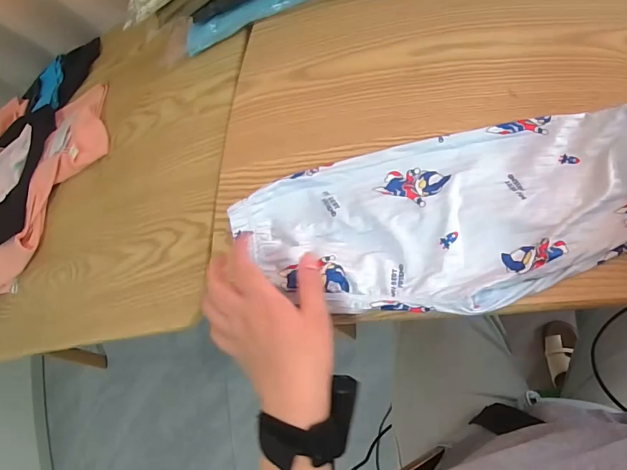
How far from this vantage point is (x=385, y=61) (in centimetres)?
44.0

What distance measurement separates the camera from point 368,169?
39.8 cm

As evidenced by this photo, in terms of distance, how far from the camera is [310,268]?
0.35 meters

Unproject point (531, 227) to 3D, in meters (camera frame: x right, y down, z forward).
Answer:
(0.170, -0.010, 0.321)

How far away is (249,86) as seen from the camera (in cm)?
50.9

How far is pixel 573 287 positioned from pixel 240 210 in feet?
0.96

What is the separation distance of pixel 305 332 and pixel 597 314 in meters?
0.44

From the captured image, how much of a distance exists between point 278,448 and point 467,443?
0.744 feet

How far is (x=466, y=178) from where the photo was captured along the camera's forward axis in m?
0.36

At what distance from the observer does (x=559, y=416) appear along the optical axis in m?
0.35

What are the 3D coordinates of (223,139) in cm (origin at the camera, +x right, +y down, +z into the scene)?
(-10.9, -11.2, 50.4)

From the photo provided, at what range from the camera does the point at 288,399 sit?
30.6cm

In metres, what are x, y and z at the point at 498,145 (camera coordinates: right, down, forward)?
(0.155, -0.083, 0.357)

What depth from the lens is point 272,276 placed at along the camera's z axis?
376mm

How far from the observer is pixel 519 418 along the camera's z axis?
371 millimetres
